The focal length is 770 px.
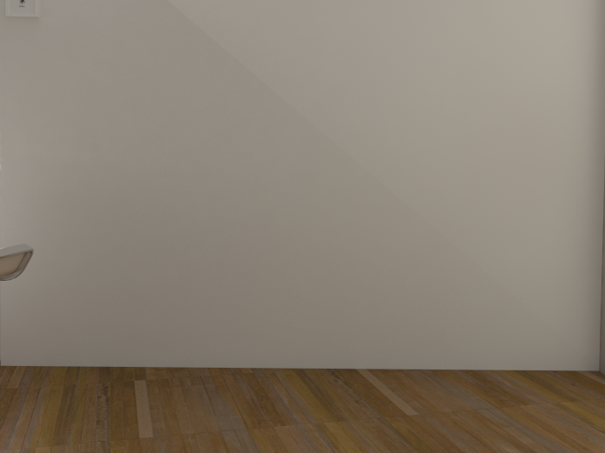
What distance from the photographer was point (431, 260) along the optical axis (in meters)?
4.39

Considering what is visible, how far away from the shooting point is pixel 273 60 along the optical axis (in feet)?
14.1

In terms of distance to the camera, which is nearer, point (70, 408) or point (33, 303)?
point (70, 408)

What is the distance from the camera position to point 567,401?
3869mm

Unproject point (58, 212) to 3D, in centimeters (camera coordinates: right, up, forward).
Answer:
(-137, 8, 442)

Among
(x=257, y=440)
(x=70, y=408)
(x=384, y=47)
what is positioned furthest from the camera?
(x=384, y=47)

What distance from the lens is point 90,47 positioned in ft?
14.2

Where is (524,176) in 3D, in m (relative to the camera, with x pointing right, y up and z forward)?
(1.26, 0.28, 4.33)

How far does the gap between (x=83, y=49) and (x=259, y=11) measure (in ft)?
3.32

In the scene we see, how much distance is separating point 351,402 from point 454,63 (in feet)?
6.37

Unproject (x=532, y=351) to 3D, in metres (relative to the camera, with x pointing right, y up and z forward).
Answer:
(1.32, -0.72, 4.42)

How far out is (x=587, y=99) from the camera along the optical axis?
4283 millimetres

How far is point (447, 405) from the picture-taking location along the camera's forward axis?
3803 millimetres

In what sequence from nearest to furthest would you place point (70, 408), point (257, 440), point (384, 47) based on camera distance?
point (257, 440) < point (70, 408) < point (384, 47)

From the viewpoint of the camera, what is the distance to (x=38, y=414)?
3.68 metres

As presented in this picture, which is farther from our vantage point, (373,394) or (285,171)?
(285,171)

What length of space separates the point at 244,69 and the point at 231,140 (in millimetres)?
402

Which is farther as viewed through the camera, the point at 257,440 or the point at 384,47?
the point at 384,47

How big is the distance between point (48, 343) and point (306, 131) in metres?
1.90

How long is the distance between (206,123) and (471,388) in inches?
80.4

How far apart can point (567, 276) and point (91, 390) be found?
267cm

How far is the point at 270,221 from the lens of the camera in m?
4.39

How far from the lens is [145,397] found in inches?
155
